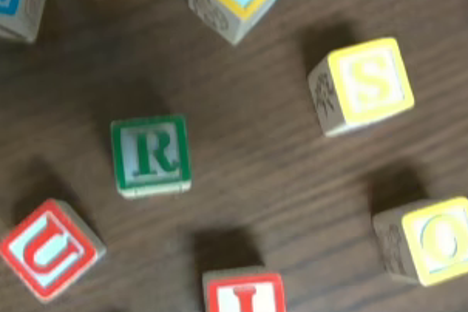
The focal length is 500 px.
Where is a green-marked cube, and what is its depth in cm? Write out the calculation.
Pixel: (147, 139)
Edges: (147, 117), (155, 194)
Apparent span = √((155 - 147)² + (194 - 117)²) = 77 px
Physical span ≈ 3.1 cm
Depth = focal length · physical span / apparent span = 500 · 3.1 / 77 = 20.1 cm
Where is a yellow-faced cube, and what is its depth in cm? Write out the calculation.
Pixel: (357, 81)
Edges: (314, 100), (405, 70)
Apparent span = √((405 - 314)² + (100 - 70)²) = 96 px
Physical span ≈ 3.8 cm
Depth = focal length · physical span / apparent span = 500 · 3.8 / 96 = 19.8 cm
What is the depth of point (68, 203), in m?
0.231
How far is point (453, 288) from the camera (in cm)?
23.2
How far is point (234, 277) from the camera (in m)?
0.203
